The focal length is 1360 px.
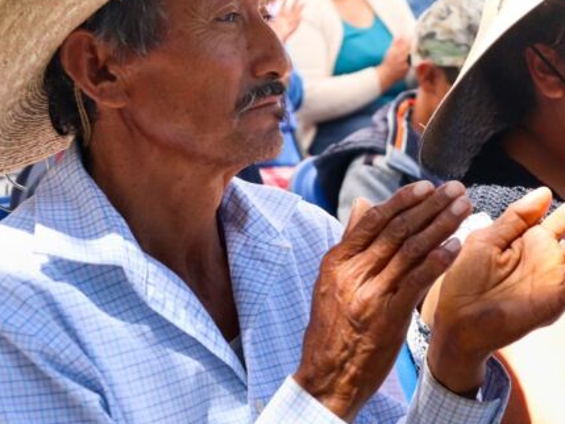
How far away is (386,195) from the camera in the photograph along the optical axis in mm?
3460

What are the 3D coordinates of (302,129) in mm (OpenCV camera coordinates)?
(82, -338, 5602)

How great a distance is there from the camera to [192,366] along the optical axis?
1.64 metres

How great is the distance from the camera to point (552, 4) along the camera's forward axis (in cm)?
219

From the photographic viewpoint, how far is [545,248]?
58.8 inches

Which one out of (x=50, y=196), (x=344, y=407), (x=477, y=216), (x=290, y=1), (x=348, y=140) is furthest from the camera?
(x=290, y=1)

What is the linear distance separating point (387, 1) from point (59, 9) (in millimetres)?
4547

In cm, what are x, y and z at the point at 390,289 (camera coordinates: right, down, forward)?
(11, 8, 144)

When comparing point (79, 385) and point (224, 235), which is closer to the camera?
point (79, 385)

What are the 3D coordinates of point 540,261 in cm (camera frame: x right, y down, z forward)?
(29, 5, 149)

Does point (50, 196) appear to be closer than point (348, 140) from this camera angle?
Yes

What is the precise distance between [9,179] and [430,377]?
0.82 metres

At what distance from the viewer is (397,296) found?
56.6 inches

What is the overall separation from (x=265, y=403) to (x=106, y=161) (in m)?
0.38

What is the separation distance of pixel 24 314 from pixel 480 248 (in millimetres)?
513

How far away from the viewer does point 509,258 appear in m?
1.50

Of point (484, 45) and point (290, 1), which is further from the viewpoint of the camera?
point (290, 1)

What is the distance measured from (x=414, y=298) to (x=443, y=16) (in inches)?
89.4

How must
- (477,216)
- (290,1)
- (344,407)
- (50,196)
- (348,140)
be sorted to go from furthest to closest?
(290,1) > (348,140) > (477,216) > (50,196) > (344,407)

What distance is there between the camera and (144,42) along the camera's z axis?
1.74 metres

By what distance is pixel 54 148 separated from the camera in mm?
1943

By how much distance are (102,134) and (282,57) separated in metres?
0.25

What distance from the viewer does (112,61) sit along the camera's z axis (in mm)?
1763
